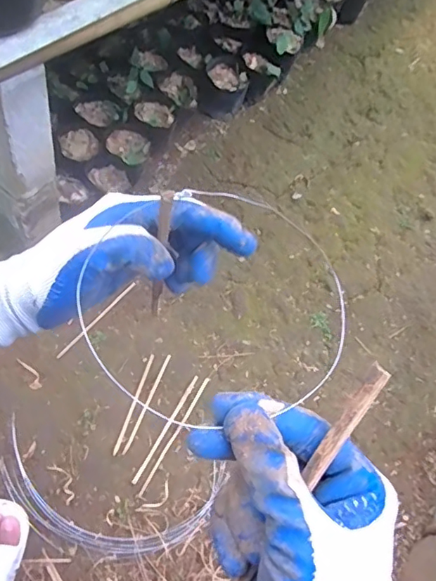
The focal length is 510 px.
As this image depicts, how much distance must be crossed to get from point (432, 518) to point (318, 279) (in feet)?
1.442

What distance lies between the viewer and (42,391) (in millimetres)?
807

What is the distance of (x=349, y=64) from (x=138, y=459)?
1.079m

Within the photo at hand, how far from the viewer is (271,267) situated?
1.009 metres

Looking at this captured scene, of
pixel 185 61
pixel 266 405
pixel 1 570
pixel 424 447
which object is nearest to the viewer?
pixel 266 405

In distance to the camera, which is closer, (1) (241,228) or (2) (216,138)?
(1) (241,228)

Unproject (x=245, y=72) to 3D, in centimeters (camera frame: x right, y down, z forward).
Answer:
(5.2, -46.6, 113.6)

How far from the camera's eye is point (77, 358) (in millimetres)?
850

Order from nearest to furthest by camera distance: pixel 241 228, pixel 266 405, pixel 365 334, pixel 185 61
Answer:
pixel 266 405, pixel 241 228, pixel 365 334, pixel 185 61

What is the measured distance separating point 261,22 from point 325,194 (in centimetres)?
42.3

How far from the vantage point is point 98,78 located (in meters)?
1.044

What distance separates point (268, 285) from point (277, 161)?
316mm

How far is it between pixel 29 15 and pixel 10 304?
0.417 meters

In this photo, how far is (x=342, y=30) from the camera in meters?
1.375

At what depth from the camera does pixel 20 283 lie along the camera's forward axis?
1.018 ft

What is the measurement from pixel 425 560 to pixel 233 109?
906 mm

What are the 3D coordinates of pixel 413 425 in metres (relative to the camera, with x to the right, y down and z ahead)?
(0.315, 0.225, 0.882)

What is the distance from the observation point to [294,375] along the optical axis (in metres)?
0.898

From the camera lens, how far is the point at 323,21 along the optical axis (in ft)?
4.111

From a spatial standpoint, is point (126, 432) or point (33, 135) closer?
point (33, 135)

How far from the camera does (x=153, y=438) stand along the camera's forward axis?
793 millimetres

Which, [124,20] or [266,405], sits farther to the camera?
[124,20]

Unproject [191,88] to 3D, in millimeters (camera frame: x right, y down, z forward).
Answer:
(-62, -420, 1087)
